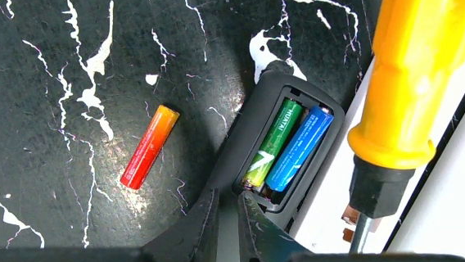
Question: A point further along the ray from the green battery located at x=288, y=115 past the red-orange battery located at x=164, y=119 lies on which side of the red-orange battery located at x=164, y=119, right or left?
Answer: left

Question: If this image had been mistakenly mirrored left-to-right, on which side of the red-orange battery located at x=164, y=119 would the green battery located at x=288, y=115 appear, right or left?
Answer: left

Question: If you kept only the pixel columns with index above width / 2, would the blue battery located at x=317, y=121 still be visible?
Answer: yes

